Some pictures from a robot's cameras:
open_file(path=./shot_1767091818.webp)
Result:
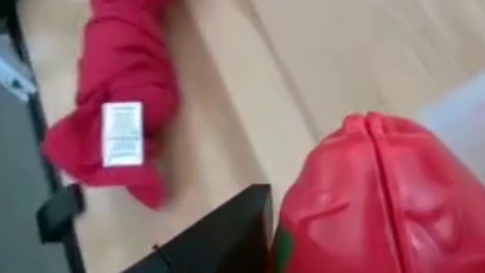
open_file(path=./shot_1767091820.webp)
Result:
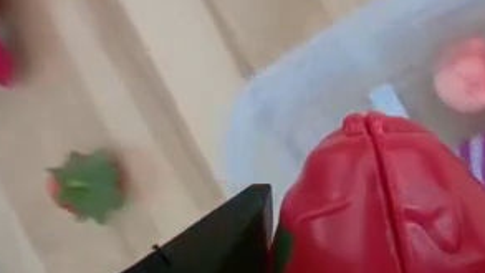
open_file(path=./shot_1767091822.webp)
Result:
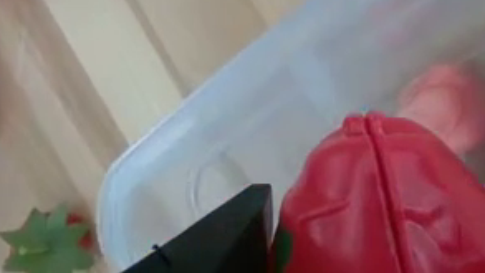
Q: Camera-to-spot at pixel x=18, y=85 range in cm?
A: 29.3 centimeters.
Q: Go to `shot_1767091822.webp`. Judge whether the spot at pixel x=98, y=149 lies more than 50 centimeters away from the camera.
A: No.
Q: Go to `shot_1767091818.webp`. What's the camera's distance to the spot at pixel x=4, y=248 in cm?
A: 203.9 centimeters.
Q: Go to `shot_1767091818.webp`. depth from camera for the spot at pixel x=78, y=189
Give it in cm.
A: 46.6 centimeters.
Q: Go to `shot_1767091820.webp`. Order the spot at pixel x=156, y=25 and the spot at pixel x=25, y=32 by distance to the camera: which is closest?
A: The spot at pixel x=156, y=25.
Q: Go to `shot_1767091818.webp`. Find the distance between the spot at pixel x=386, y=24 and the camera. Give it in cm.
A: 30.8 centimeters.
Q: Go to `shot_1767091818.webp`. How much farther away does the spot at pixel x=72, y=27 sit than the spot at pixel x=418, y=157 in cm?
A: 43.0 centimeters.
